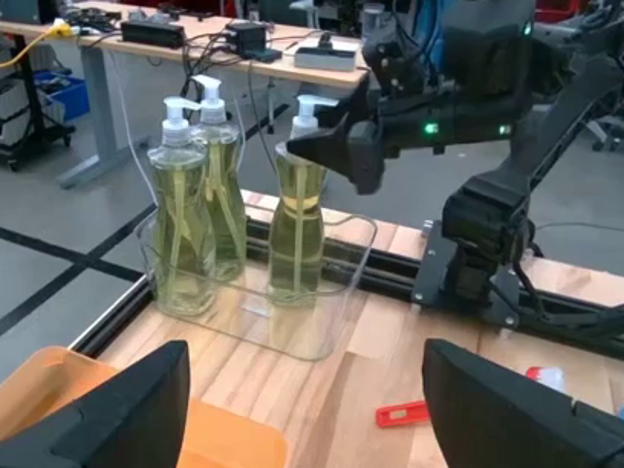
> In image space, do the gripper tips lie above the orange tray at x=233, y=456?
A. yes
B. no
A
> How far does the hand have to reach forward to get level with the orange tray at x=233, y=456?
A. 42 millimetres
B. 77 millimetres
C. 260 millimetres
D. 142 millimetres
C
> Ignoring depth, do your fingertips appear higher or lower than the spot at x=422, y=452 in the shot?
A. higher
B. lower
A
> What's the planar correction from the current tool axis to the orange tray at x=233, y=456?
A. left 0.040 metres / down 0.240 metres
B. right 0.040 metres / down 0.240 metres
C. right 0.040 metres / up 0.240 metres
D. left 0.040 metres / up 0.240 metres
A
